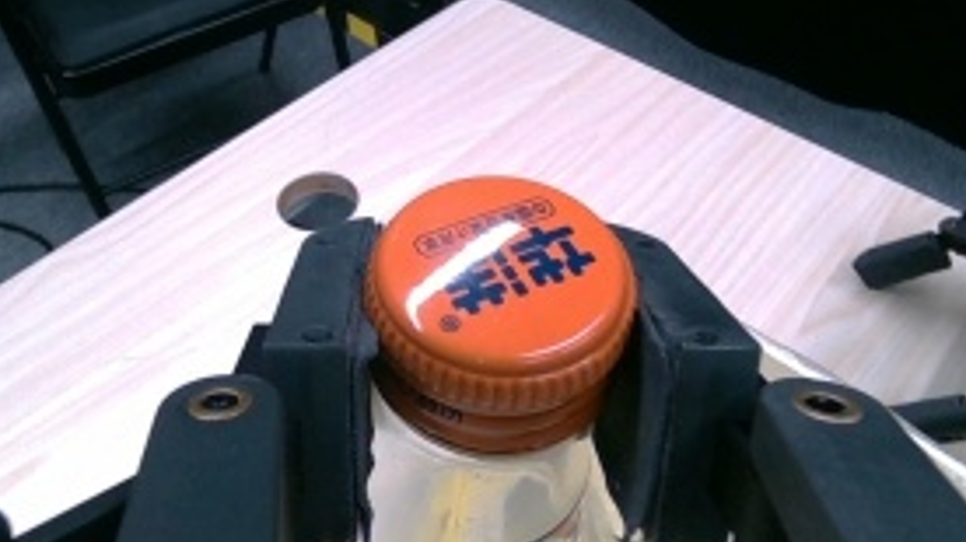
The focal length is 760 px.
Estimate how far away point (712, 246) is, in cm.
43.2
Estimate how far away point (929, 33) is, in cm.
113.1
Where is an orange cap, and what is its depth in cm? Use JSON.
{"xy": [502, 291], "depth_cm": 8.4}
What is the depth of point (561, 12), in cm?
158.4
